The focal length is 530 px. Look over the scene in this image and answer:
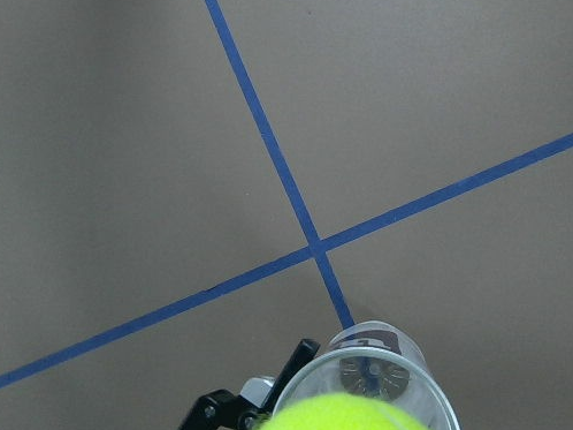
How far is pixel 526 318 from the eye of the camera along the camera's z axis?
15.58 inches

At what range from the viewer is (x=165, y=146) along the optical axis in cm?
45.8

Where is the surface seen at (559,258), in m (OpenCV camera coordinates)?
(0.206, 0.033, 0.395)

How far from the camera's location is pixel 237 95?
17.77 inches

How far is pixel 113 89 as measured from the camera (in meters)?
0.472

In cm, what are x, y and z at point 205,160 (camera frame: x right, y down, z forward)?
(-6.9, -4.6, 45.1)

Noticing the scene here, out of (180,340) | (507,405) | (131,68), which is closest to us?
(507,405)

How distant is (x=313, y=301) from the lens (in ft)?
1.393

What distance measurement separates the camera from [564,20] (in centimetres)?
41.0

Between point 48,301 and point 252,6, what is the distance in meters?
0.309

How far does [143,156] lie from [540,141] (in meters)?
0.325

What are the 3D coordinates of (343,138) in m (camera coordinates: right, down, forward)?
(0.047, -0.062, 0.432)

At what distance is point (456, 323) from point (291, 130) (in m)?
0.201

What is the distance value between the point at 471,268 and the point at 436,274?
27 millimetres

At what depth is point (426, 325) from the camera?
1.338 feet

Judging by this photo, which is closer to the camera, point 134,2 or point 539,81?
point 539,81

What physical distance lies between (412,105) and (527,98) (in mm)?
88

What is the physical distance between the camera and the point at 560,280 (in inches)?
15.51

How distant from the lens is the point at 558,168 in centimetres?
40.1

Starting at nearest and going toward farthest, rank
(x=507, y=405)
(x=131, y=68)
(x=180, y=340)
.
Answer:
1. (x=507, y=405)
2. (x=180, y=340)
3. (x=131, y=68)

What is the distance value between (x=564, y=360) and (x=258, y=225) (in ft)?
0.834

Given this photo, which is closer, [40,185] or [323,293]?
[323,293]

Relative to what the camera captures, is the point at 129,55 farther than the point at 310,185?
Yes
